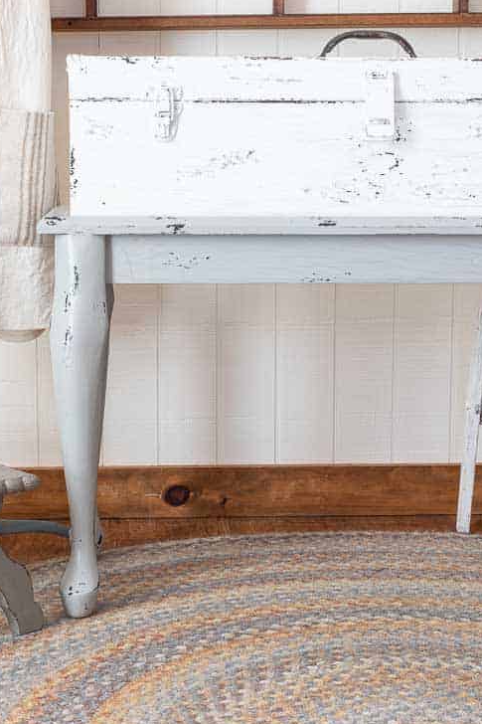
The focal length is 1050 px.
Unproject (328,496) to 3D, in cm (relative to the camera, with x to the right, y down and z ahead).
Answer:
(16, 25, 195)

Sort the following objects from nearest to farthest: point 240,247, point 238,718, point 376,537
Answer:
point 238,718 < point 240,247 < point 376,537

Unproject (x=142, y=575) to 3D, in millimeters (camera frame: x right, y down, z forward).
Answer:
(-149, 323, 1588)

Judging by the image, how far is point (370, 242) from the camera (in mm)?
1328

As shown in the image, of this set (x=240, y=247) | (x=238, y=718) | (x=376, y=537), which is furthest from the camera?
(x=376, y=537)

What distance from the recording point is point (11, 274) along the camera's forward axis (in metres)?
1.45

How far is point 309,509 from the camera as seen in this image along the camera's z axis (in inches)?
76.7

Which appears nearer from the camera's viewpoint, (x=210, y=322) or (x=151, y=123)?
(x=151, y=123)

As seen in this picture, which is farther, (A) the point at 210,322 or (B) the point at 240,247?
(A) the point at 210,322

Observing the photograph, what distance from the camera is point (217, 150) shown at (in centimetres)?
134

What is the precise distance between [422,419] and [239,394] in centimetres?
35

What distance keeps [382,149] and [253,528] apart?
2.62 feet

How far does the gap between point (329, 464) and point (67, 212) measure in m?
0.78

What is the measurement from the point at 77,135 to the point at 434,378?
0.90m

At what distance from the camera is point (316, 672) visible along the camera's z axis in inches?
48.7

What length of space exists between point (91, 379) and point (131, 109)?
350mm

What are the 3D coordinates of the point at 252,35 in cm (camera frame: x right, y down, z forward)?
(2, -57, 183)

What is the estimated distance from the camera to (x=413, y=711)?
114cm

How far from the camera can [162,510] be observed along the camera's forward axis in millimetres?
1929

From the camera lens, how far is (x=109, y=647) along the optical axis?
1307mm

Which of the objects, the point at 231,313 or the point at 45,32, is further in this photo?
the point at 231,313

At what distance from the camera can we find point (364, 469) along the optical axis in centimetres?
195

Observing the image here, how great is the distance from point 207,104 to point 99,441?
46 cm
